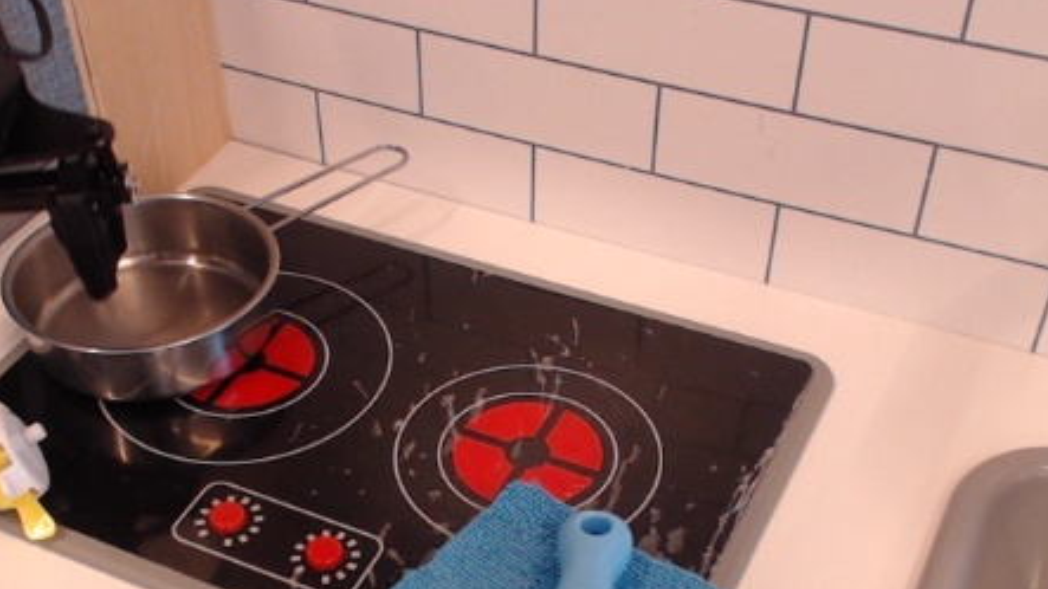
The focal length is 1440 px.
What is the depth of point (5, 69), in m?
0.481
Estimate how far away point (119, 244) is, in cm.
52.6
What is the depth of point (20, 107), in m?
0.484
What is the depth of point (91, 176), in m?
0.484
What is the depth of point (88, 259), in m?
0.501
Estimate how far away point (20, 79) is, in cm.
49.2
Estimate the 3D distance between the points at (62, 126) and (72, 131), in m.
0.005
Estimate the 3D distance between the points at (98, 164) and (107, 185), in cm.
0.8
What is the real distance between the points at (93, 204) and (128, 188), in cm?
1.4
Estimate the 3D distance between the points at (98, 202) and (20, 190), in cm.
2.6
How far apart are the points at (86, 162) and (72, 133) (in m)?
0.011
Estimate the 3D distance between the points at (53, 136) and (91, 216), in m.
0.028
